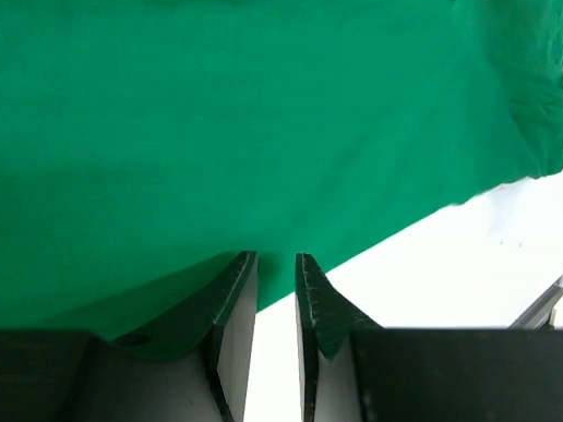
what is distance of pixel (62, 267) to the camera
From the lens, pixel (62, 267) is about 11.6 centimetres away.
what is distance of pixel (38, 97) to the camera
From the lens, pixel (38, 97) is about 10.3 centimetres away.
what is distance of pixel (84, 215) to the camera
From the lens, pixel (84, 215) is about 11.8 centimetres away.
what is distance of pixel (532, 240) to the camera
From the lens, pixel (532, 240) is about 41.2 centimetres away.
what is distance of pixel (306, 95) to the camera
From the lens, pixel (306, 95) is about 16.6 centimetres away.
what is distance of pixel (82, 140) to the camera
From the lens, pixel (82, 140) is about 11.3 centimetres away.
